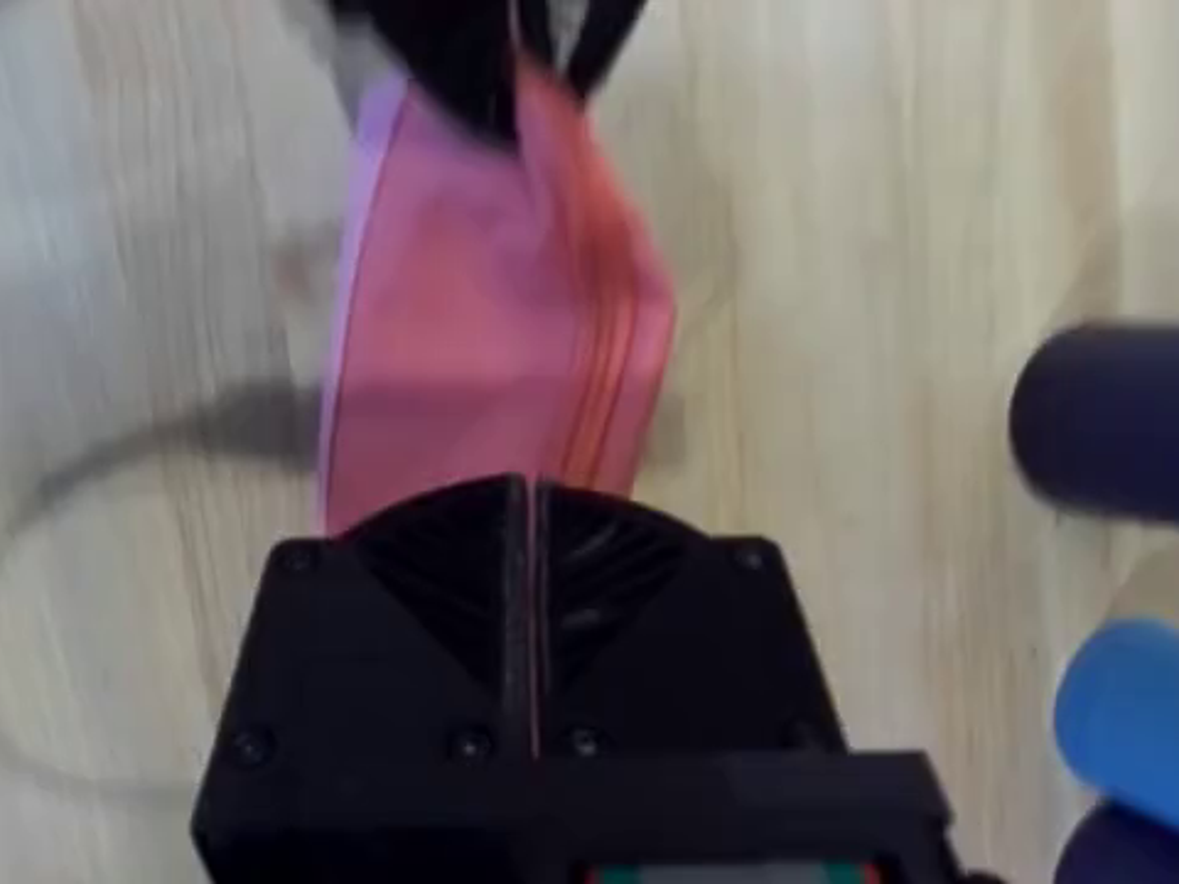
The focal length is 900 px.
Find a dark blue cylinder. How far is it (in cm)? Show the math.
Pixel: (1153, 406)
Endpoints: (1146, 517), (1165, 327)
Size in pixels = √((1165 - 1146)² + (517 - 327)²) = 191 px
Actual size ≈ 6.7 cm
Distance from the camera = focal length × actual size / size in pixels = 900 × 6.7 / 191 = 31.6 cm
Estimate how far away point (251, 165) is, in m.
0.287
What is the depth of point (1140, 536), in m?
0.368
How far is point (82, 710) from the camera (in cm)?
29.3
